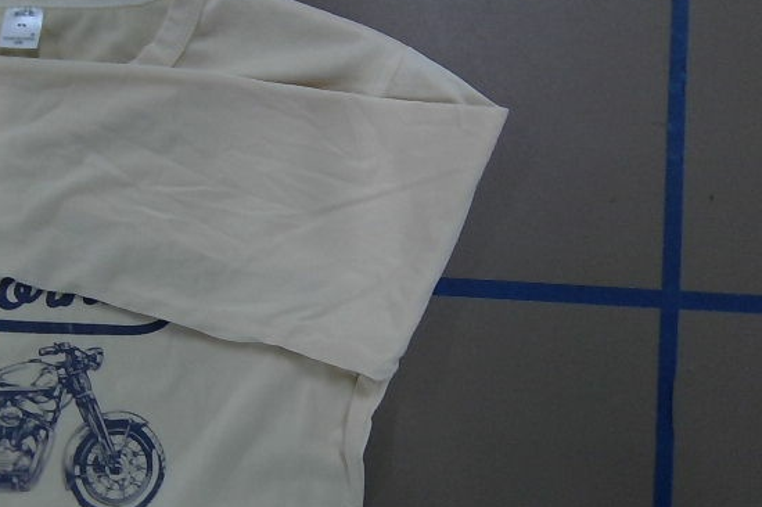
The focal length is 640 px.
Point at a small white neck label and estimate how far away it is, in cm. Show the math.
Pixel: (21, 27)
Endpoints: (1, 26), (41, 28)
Apparent size = √((41 - 1)² + (28 - 26)²) = 40 px
Real size ≈ 2.2 cm
Distance = focal length · real size / apparent size = 640 · 2.2 / 40 = 35.2 cm
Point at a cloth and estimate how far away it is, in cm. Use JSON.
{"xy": [230, 175], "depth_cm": 34.3}
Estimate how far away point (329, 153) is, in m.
0.344
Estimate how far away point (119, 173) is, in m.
0.341
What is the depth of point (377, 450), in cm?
33.8
